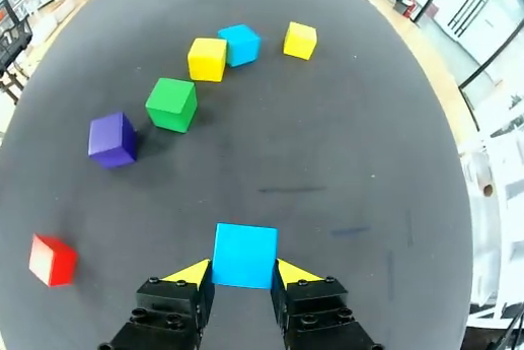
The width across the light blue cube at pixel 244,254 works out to 3.2 cm.
